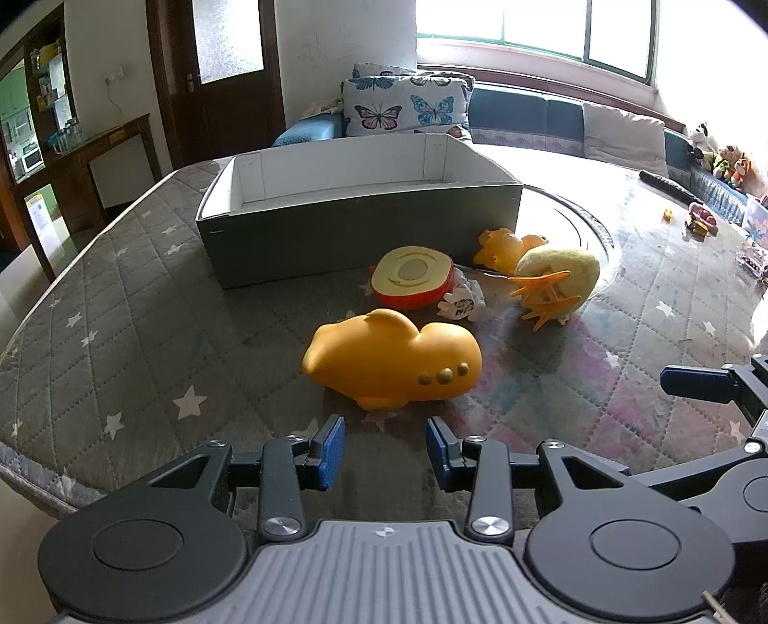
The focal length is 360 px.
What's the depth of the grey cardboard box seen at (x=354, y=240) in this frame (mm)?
284 millimetres
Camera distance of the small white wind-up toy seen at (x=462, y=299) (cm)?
24.0 centimetres
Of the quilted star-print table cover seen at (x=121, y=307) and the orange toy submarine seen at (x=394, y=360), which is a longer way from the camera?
the quilted star-print table cover
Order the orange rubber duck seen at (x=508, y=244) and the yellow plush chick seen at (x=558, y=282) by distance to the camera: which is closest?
the yellow plush chick
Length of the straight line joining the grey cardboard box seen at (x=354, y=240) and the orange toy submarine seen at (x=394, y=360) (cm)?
14.0 centimetres
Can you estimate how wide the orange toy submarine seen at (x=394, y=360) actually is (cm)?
5.4 centimetres
